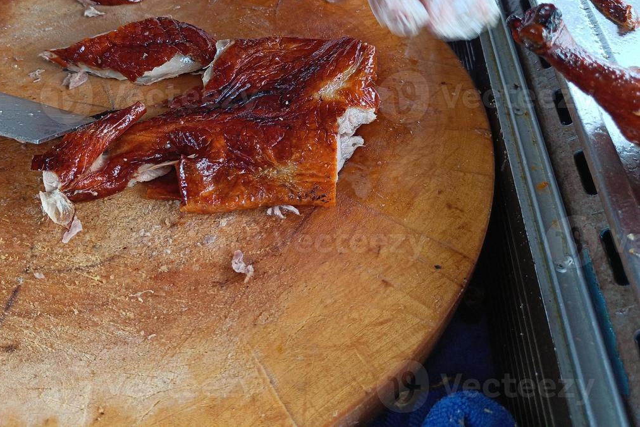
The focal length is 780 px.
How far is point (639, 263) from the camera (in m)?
0.331
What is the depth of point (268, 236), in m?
0.418
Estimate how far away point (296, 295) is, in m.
0.393
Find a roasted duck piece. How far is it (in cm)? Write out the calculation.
Position in the image: (231, 132)
Edges: (42, 194), (375, 90)
Size in the image = sqrt((375 - 42)^2 + (194 - 90)^2) = 349 px
True size: about 19.6 cm
Depth = focal length * true size / size in the image = 780 * 19.6 / 349 = 43.8 cm
